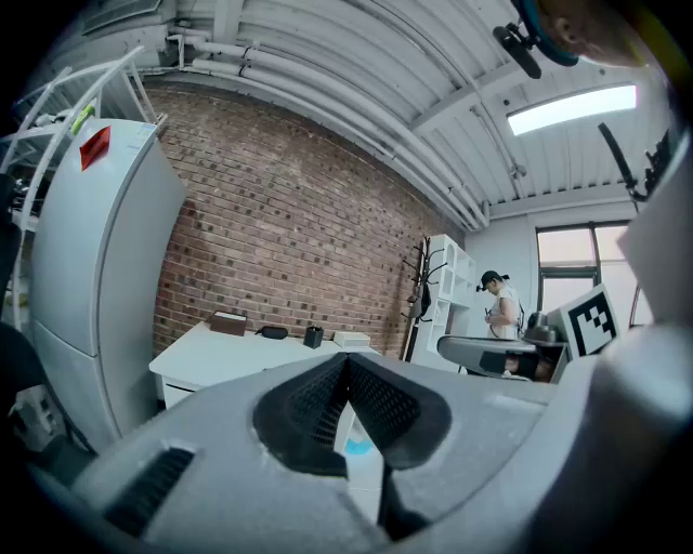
[request] Is the desk at (216, 354) further back in the scene than point (379, 207)? Write absent for anything that's not in the picture.
[reply] Nope.
